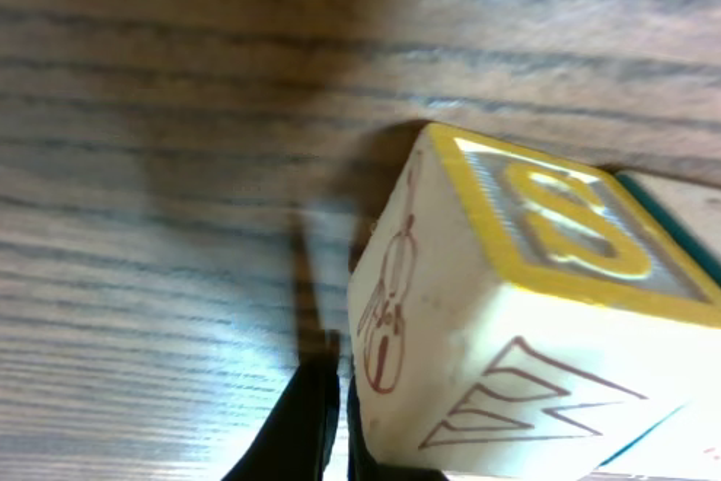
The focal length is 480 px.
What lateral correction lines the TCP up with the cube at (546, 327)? Just about 21 mm right.
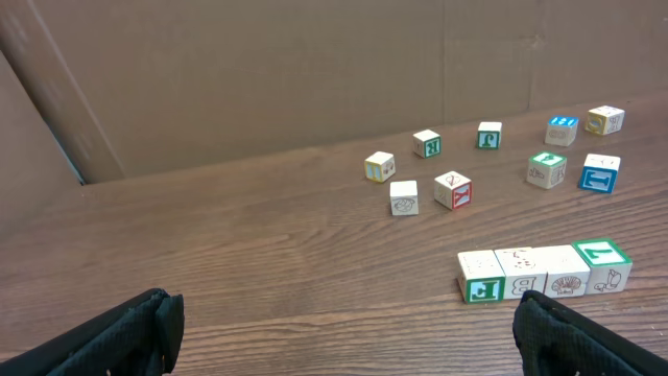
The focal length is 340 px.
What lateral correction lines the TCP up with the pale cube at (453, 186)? Just about 132 mm right.
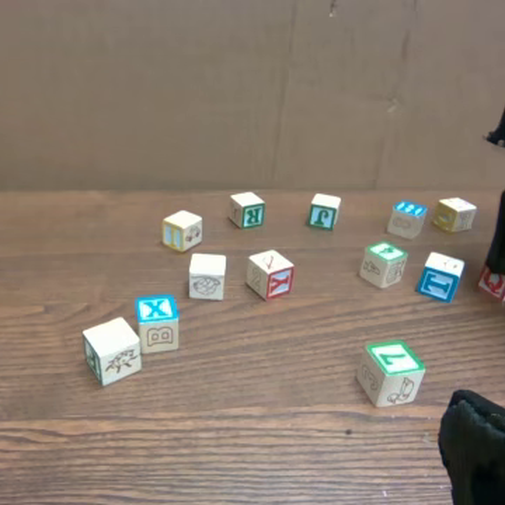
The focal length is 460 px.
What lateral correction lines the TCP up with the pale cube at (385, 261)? Just about 169 mm right.
